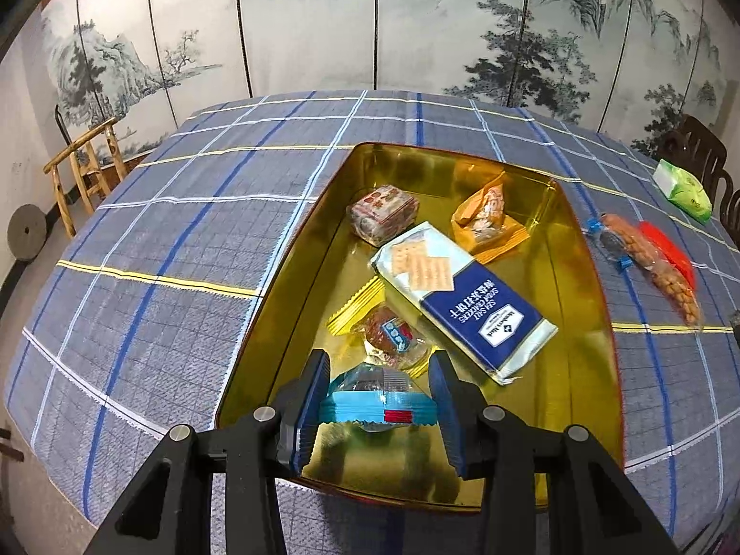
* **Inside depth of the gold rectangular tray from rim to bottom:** 46 mm
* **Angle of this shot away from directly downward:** 39°
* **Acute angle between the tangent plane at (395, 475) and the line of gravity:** 90°
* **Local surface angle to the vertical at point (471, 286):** 88°
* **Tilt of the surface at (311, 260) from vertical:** 2°
